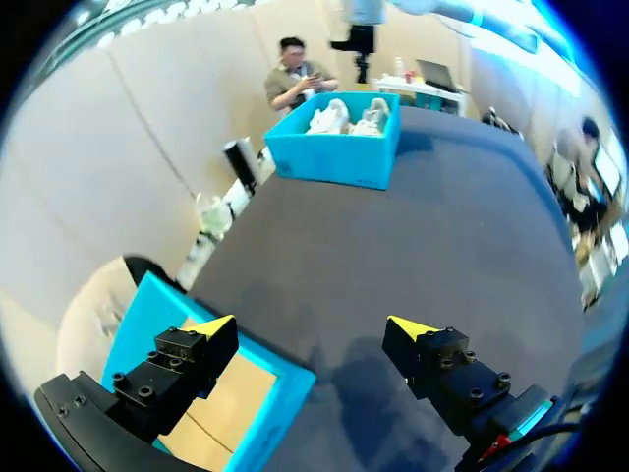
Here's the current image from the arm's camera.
<question>Seen from the camera, which is farther off, pixel (393, 153) or pixel (248, 394)?</question>
<answer>Pixel (393, 153).</answer>
<question>I'd like the distance from the camera to pixel (261, 231). I need it in inches.</question>
<answer>Approximately 18.4 inches.</answer>
<question>Based on this photo, what's the distance between pixel (261, 231) and pixel (249, 323)? I need it in inches.</question>
<answer>I get 8.3 inches.</answer>
